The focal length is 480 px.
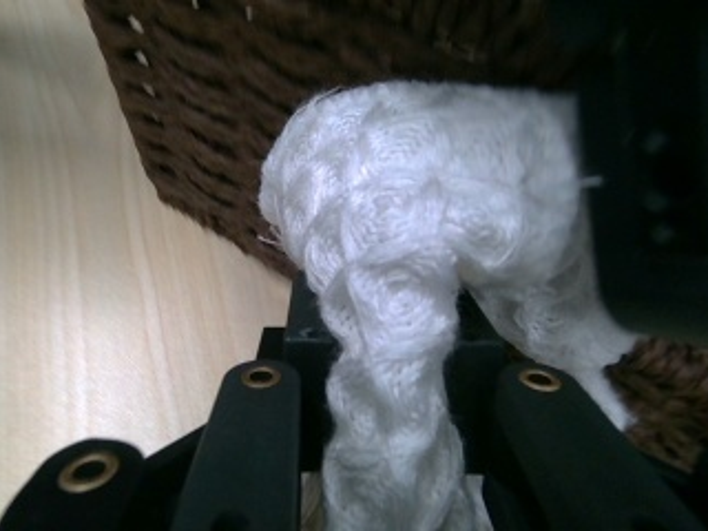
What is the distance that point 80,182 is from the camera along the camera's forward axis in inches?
7.00

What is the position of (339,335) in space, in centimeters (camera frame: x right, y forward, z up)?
(-0.2, 7.5, -1.1)

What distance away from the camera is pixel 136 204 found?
17.8cm

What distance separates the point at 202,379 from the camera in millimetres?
152

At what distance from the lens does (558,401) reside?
67mm

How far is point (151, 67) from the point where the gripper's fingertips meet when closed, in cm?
8.2

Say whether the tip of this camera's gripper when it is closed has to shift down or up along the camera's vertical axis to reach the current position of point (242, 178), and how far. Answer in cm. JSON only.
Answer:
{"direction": "up", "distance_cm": 3.2}

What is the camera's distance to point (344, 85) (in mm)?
80

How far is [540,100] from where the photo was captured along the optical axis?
67 mm

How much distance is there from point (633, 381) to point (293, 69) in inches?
3.44

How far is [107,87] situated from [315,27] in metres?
0.154

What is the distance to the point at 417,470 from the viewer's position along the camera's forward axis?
2.78 inches

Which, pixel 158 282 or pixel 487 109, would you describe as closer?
pixel 487 109

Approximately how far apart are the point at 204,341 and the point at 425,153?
114 millimetres

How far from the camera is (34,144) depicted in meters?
0.182

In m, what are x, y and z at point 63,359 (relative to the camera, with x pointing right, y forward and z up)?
(-0.092, 0.145, -0.030)

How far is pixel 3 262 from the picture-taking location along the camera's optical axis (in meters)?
0.156

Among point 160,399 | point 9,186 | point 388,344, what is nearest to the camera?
point 388,344

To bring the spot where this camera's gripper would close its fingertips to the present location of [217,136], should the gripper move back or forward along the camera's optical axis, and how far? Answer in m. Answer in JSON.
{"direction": "forward", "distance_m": 0.019}

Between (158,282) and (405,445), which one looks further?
(158,282)

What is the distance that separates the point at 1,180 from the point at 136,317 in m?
0.079

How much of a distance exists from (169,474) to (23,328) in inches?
4.66

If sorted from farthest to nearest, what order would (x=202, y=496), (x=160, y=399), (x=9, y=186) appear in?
(x=9, y=186)
(x=160, y=399)
(x=202, y=496)

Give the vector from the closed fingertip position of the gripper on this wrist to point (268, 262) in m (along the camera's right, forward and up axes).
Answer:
(-0.032, 0.058, 0.008)

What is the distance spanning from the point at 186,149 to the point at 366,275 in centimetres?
10.1

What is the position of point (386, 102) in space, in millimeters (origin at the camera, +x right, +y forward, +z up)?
(5, 75, 25)
